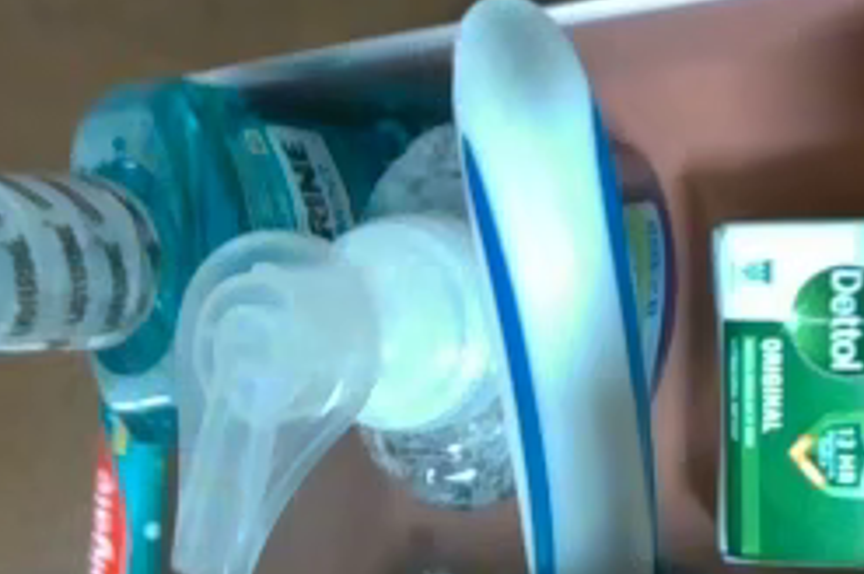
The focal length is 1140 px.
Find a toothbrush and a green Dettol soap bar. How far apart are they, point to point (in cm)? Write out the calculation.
Toothbrush: at (540, 152), depth ≈ 7.8 cm
Green Dettol soap bar: at (827, 281), depth ≈ 28.4 cm
Difference across the image ≈ 7.0 cm
Depth difference = 28.4 − 7.8 = 20.6 cm
Distance = √(difference across the image² + depth difference²) = √(7.0² + 20.6²) = 21.8 cm
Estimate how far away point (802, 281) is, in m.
0.286
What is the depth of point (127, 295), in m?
0.207
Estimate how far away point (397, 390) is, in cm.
20.6
